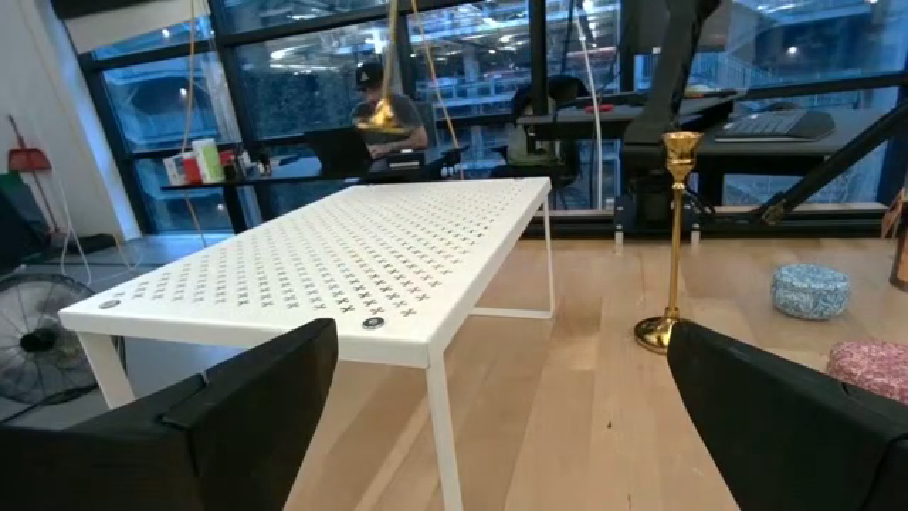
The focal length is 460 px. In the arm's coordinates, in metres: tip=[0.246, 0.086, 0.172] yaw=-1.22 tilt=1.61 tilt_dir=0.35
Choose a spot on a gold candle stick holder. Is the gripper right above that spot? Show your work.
Gold candle stick holder: pixel (654, 328)
Where the gripper would land: below the image
Offset right in the image ≈ 0.168 m
Offset up in the image ≈ 0.312 m
Image right, in the arm's axes = (cos(yaw), sin(yaw)) = (cos(-1.22), sin(-1.22)) = (0.344, -0.939)
Image up, in the arm's axes = (-sin(yaw), cos(yaw)) = (0.939, 0.344)
Move = offset right · image right + offset up · image up = 0.168 · (0.344, -0.939) + 0.312 · (0.939, 0.344) = (0.351, -0.050) m
Goal = tip + move = (0.246, 0.086) + (0.351, -0.050) = (0.597, 0.036) m
Length of the move = √(0.351² + (-0.050)²) = 0.355 m
Lined up (within 0.02 m)? 0.355 ≥ 0.02, so no
